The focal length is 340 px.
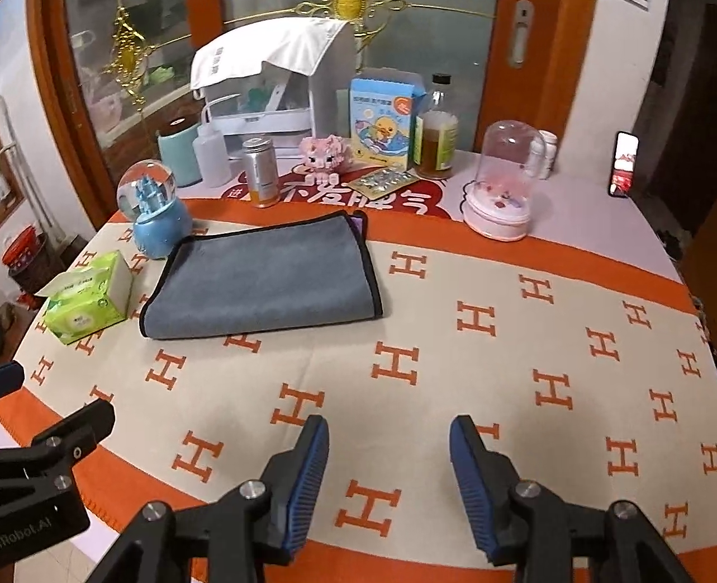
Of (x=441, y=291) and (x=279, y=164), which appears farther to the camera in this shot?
(x=279, y=164)

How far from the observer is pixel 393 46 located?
0.612 metres

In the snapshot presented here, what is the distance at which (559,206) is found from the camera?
1.841 feet

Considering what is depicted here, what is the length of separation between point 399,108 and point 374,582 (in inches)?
25.81

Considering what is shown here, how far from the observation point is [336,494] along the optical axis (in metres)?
0.259

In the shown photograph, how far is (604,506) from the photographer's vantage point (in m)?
0.219

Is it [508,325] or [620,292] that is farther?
[620,292]

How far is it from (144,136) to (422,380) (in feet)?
5.538

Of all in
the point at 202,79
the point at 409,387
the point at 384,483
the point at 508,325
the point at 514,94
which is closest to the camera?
the point at 384,483

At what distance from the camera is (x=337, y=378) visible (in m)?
0.338

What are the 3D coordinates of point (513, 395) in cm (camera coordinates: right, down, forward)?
(15.9, 10.4, 31.4)

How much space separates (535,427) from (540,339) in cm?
11.4

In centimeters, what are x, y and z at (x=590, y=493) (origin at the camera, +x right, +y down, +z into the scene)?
(22.5, 19.1, 23.2)

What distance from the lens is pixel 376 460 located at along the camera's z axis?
11.00 inches

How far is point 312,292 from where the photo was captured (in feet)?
1.278

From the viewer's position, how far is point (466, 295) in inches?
16.09

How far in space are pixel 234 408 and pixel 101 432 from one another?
20.6 cm

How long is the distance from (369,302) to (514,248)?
0.254m

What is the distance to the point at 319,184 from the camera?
23.60 inches

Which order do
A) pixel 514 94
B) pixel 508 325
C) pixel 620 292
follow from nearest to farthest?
pixel 508 325, pixel 620 292, pixel 514 94

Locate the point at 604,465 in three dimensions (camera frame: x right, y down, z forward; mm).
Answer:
(251, 172, 248)

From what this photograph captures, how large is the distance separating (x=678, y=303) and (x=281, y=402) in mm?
630

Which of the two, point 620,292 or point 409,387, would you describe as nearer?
point 409,387
